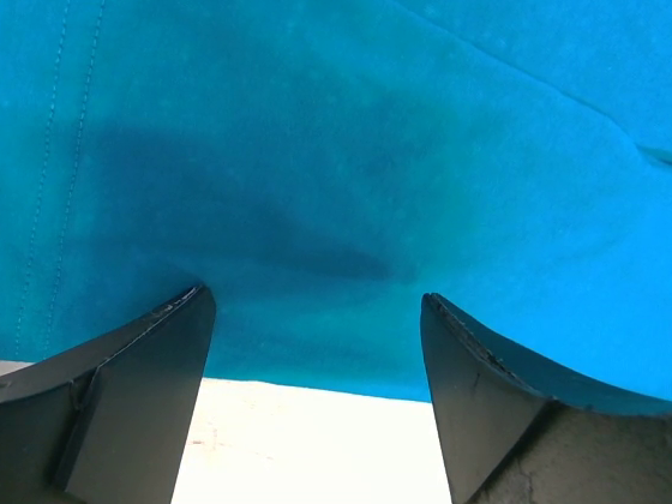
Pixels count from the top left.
[INFO] the spot at (x=630, y=402) depth (from camera): 6.6cm
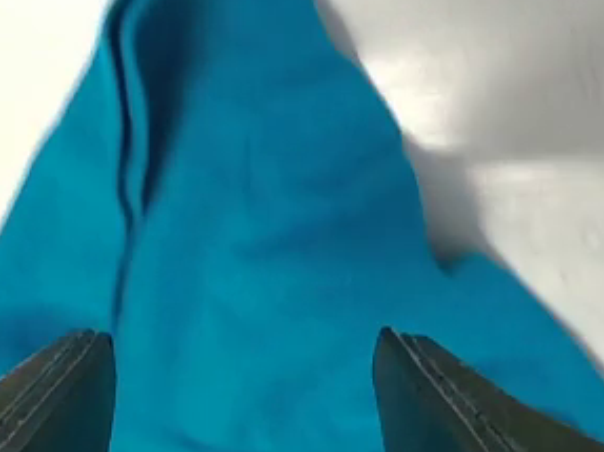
[INFO] the spot at (x=579, y=425) depth (from camera): 20.5cm
